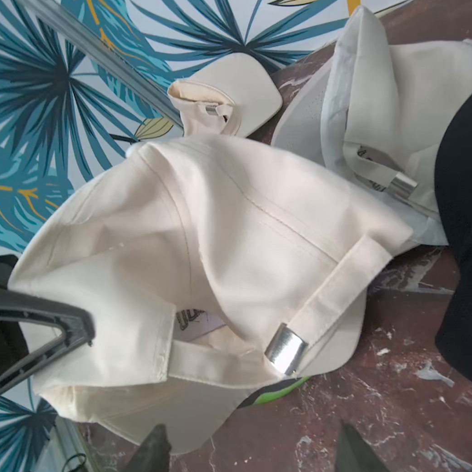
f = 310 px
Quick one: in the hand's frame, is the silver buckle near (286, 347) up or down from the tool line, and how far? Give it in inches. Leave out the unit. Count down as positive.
0.9
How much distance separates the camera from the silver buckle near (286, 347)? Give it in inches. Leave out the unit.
6.5
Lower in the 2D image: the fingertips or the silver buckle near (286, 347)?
the fingertips
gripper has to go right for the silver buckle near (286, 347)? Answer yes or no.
yes
